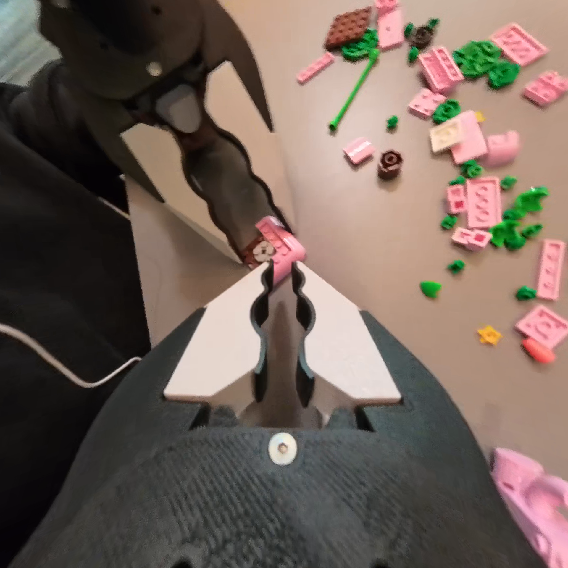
Query: In this image, which is closer: the point at (14,6) or the point at (516,39)? Answer in a sentence.
Result: It's the point at (516,39).
Query: Along the viewing direction, how far away is the point at (0,11) in mm? Tell me briefly.
Result: Around 2478 mm.
Query: I need to know: is the point at (253,265) nearer the camera than the point at (16,79) is? Return a boolean.
Result: True
Query: Is the separation between the point at (316,168) and the camera under 80 mm? Return a boolean.
Result: False
Query: Can you measure the point at (316,168) to the point at (14,6) in mm? Tell me briefly.
Result: About 4425 mm.
Query: What's the depth of the point at (138,314) in this frame in mm? Answer in a sentence.
Result: I'd estimate 212 mm.
